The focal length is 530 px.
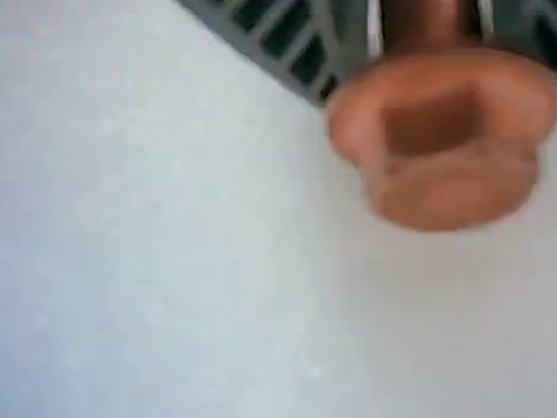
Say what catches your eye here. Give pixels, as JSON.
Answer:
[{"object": "copper bolt", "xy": [439, 138]}]

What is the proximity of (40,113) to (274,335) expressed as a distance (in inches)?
3.12

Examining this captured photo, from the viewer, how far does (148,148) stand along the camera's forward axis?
5.06 inches

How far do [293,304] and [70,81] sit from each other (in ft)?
0.248

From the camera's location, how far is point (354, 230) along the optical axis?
0.426ft

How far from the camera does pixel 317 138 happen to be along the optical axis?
124 millimetres

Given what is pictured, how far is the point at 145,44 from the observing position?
0.121 meters

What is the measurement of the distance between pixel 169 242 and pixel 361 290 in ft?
0.165

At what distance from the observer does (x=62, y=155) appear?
131 millimetres

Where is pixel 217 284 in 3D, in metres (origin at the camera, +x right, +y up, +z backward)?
(-0.016, -0.020, -0.138)

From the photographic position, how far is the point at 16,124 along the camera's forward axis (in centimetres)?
13.0

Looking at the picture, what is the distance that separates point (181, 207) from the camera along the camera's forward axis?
13.3cm

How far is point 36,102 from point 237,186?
1.97 inches

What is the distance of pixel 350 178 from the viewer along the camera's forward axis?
0.413ft

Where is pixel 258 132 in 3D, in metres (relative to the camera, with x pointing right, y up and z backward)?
(-0.005, 0.018, -0.125)
